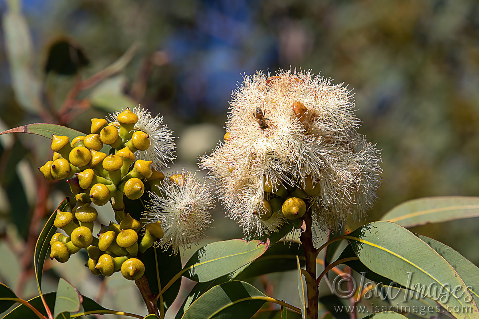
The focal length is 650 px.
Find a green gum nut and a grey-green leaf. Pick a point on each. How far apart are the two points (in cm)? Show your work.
Green gum nut: pixel (126, 124), depth ≈ 33.2 cm
Grey-green leaf: pixel (222, 258), depth ≈ 33.5 cm
Gap across the image ≈ 8.5 cm
Depth gap = 33.5 − 33.2 = 0.3 cm
Distance = √(gap across the image² + depth gap²) = √(8.5² + 0.3²) = 8.5 cm
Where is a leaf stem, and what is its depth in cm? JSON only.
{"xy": [333, 266], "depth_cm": 35.6}
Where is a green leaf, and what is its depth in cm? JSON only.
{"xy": [46, 243], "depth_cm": 33.5}
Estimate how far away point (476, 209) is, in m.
0.408
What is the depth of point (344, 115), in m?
0.341
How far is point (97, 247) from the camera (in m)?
0.322
